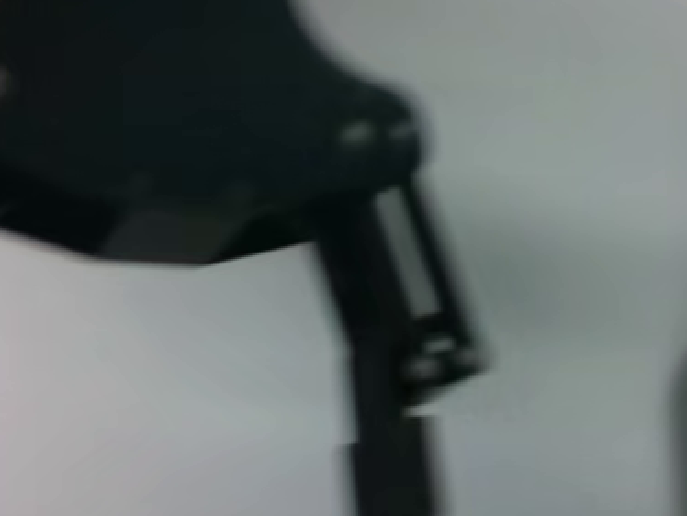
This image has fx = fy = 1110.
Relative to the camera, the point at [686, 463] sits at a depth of 37.2 centimeters.
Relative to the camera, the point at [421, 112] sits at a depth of 47.1 centimeters.
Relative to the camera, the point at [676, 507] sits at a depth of 38.2 centimeters.
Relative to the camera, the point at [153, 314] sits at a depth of 40.2 centimeters.
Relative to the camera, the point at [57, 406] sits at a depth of 37.9 centimeters.
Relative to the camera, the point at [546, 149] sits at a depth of 47.0 centimeters.
